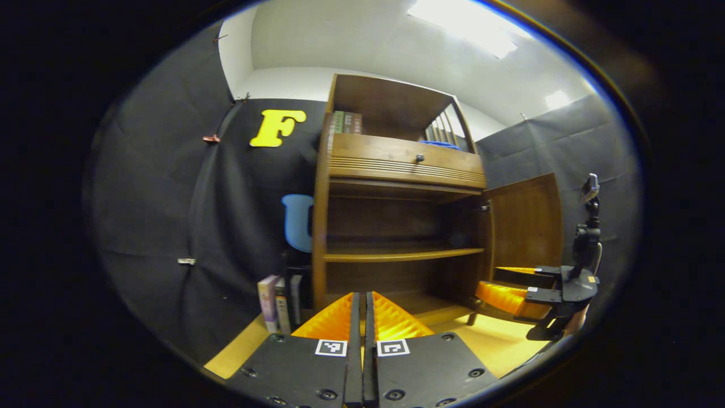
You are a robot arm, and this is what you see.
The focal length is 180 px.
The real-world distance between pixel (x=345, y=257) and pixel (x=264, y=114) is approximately 42.1 in.
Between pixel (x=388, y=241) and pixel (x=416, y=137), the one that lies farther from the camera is pixel (x=416, y=137).
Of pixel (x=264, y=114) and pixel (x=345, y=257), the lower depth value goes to pixel (x=345, y=257).
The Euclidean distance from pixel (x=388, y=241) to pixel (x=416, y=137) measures 26.8 in.
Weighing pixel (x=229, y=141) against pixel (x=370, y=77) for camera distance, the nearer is pixel (x=370, y=77).
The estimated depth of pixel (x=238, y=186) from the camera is 30.6 in.
